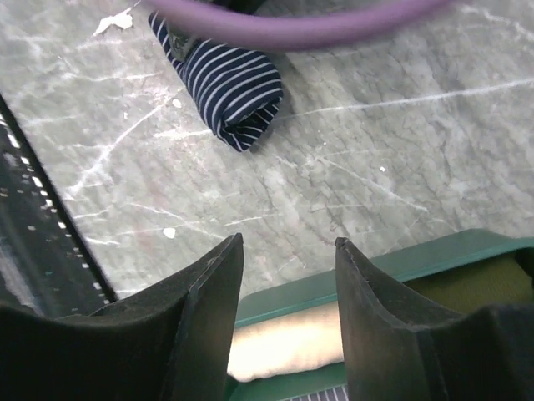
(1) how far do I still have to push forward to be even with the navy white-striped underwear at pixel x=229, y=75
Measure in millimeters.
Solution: Approximately 131 millimeters.
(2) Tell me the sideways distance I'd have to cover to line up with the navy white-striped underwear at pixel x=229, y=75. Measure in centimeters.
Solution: 4.2 centimeters to the left or so.
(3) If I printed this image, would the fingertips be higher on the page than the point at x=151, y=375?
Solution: Yes.
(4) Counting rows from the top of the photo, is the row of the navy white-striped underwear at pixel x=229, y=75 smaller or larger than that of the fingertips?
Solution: The row number is smaller for the navy white-striped underwear at pixel x=229, y=75.
